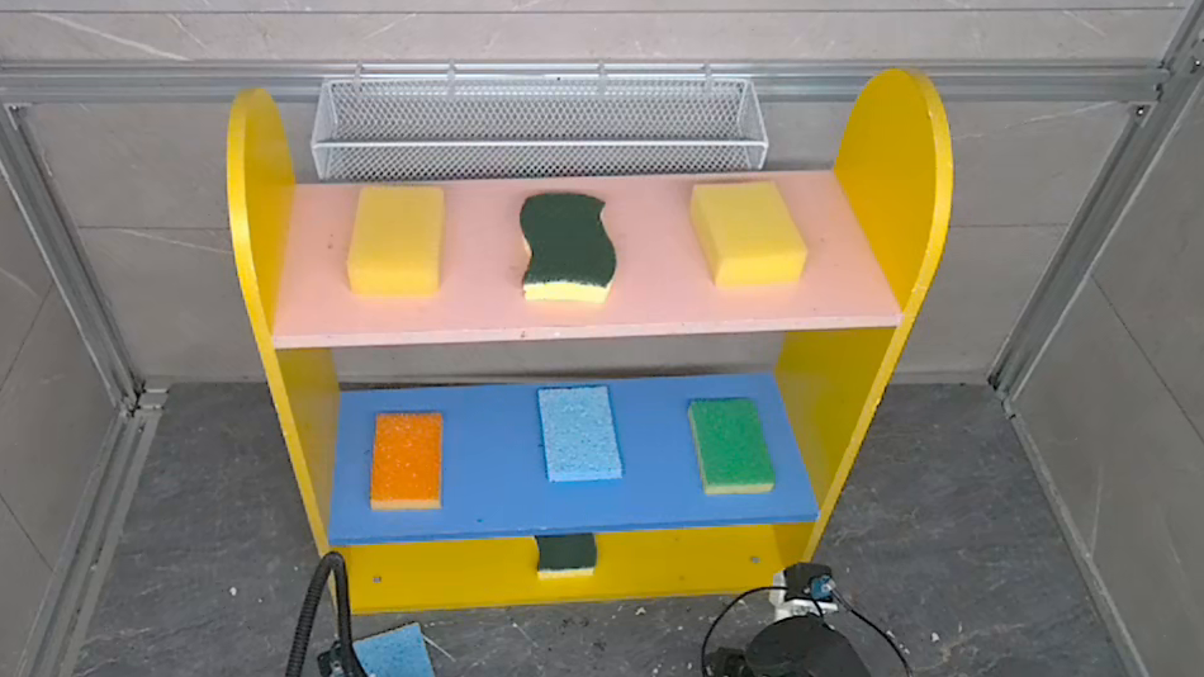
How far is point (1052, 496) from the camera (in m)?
1.177
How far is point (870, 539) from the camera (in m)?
1.077
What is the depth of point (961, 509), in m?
1.105
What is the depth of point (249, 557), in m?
1.060
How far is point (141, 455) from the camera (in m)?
1.172
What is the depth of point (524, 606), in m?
1.021
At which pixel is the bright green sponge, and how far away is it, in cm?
(733, 453), 94.4 cm
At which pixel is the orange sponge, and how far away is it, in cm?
(407, 449), 94.7 cm
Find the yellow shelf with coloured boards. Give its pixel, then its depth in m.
(572, 387), 1.007 m
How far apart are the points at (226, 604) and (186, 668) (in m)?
0.082
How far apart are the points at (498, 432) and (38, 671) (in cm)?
57.6
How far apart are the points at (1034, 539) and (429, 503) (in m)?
0.711
